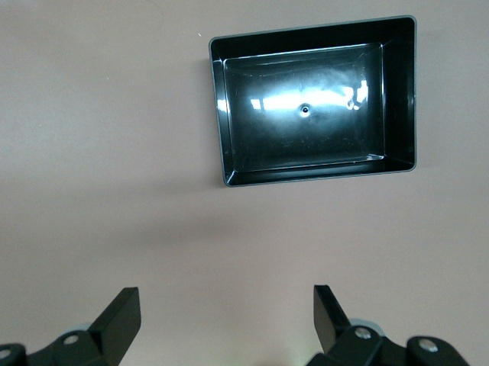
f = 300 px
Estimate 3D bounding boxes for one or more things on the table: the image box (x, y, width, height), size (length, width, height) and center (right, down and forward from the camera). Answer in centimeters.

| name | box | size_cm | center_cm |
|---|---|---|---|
| black plastic tray | [209, 16, 207, 170] | [33.0, 25.4, 8.4] | [11.5, -13.3, 53.0] |

